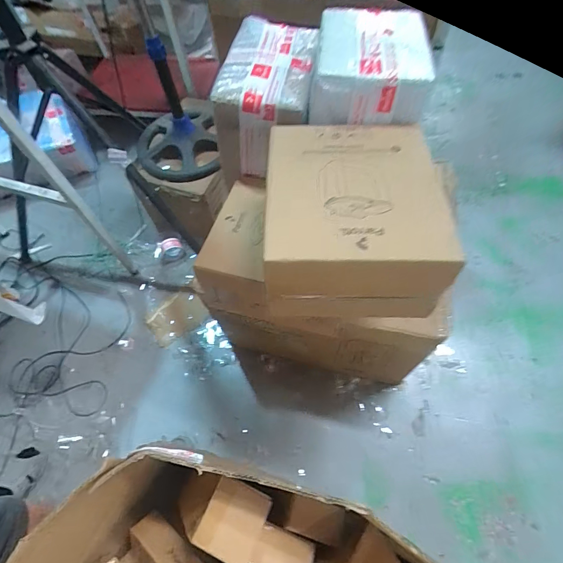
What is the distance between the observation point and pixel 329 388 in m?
1.12

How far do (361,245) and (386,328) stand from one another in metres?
0.35

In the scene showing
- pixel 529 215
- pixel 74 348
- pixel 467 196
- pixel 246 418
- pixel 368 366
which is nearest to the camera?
pixel 368 366

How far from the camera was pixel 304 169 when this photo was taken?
1.840 ft

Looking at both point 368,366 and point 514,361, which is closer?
point 368,366

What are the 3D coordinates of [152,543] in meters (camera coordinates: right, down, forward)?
(-0.244, 0.494, 0.635)

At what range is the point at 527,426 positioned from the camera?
3.447 ft

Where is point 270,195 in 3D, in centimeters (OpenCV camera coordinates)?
(-1.8, -13.8, 54.2)

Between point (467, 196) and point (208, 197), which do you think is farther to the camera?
point (467, 196)

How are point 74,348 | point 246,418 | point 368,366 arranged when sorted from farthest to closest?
point 74,348, point 246,418, point 368,366

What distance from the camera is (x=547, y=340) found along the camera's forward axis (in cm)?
120.0

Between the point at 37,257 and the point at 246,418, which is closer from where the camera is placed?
the point at 246,418

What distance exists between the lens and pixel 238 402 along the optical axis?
1152 millimetres

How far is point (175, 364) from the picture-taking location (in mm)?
1218

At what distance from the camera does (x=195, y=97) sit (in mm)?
1438

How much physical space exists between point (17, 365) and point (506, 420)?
5.619ft

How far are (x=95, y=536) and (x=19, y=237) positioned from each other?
4.778 ft

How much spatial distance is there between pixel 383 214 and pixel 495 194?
1346mm

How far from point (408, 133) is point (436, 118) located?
5.096 feet

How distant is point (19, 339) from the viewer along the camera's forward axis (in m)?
1.32

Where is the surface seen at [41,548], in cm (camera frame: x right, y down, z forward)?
(-32.2, 35.8, 44.9)

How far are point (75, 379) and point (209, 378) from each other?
1.610ft

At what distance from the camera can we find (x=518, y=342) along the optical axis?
1.19 meters
